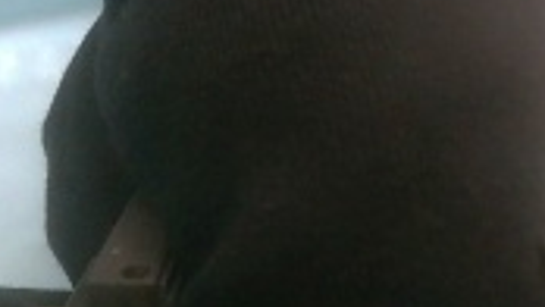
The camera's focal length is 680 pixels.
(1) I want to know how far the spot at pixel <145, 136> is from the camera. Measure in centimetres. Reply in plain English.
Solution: The camera sees the spot at pixel <145, 136> at a depth of 8 centimetres.
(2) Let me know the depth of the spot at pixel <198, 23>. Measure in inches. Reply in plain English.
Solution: The distance between the lens and the spot at pixel <198, 23> is 3 inches.
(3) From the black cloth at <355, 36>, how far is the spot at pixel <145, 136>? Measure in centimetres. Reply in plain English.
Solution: The direct distance between the black cloth at <355, 36> and the spot at pixel <145, 136> works out to 3 centimetres.
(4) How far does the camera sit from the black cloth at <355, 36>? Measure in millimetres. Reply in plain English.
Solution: Relative to the camera, the black cloth at <355, 36> sits at a depth of 75 millimetres.
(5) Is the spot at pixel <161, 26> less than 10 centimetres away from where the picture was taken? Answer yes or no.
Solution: Yes.
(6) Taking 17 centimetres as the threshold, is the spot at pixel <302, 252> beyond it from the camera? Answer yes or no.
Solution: No.
